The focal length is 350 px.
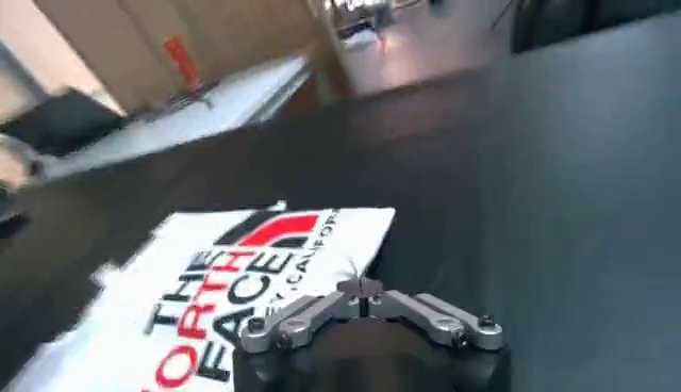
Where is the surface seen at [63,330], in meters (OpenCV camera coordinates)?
(-0.325, 0.151, 0.399)

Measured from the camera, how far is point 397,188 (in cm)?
33.7

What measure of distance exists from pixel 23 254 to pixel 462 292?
0.84m

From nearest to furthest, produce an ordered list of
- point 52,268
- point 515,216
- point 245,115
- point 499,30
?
point 515,216 < point 52,268 < point 245,115 < point 499,30

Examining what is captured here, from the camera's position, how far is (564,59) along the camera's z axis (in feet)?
1.26

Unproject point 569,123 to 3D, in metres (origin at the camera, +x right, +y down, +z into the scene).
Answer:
(0.199, -0.068, 0.301)

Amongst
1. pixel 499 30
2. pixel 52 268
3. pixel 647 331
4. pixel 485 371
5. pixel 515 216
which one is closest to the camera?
pixel 485 371

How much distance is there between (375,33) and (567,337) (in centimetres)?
494.8

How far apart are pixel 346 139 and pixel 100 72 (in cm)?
198.9

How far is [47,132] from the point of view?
1.19 metres

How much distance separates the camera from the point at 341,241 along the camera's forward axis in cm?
29.2

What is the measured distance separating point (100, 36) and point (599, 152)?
7.104 feet

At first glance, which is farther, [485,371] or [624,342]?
[624,342]

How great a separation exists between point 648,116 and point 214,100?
1089 mm

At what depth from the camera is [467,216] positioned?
268 millimetres

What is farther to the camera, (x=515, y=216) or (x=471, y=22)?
(x=471, y=22)

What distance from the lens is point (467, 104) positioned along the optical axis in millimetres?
401

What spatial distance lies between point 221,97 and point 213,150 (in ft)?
1.62

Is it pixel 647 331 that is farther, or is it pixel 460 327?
pixel 647 331

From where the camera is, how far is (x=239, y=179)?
520 millimetres

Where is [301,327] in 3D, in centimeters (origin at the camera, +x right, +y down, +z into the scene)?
(-1.6, 4.9, 13.3)

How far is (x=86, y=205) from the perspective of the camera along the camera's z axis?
30.00 inches

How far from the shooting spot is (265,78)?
3.391ft
